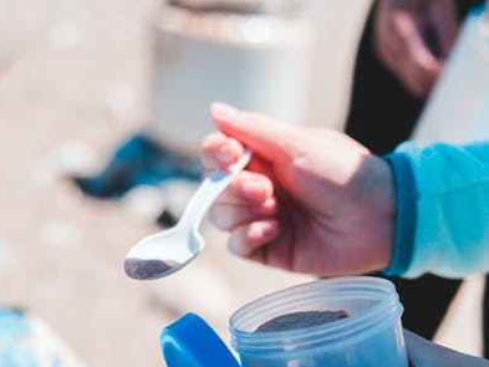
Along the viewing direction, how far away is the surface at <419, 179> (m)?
0.863 m.

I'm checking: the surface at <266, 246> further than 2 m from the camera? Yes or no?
No.

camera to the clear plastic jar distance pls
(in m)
0.590 m.

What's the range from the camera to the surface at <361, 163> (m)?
0.873 m.

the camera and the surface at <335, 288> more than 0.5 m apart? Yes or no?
Yes.

